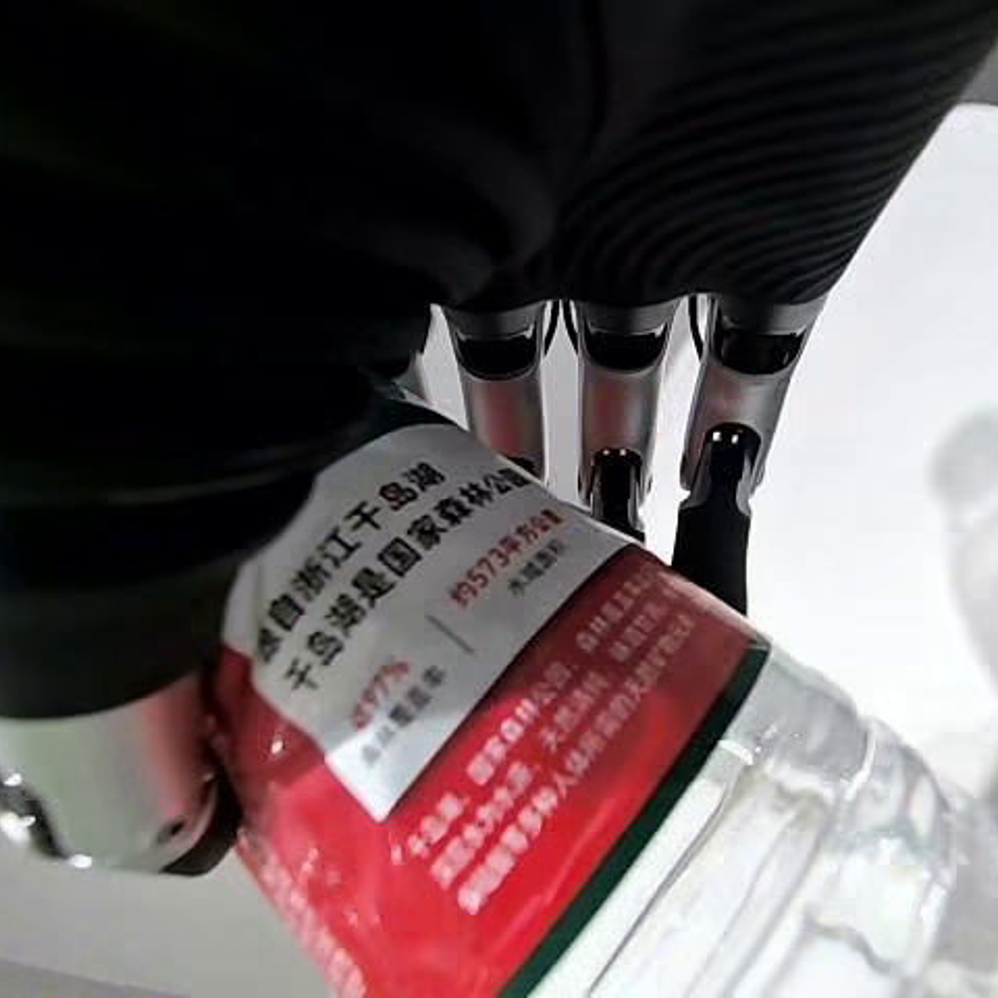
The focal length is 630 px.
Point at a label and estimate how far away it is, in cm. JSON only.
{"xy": [439, 872], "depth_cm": 6.7}
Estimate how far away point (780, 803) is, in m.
0.07
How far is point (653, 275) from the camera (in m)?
0.08
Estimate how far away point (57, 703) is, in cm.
6.3
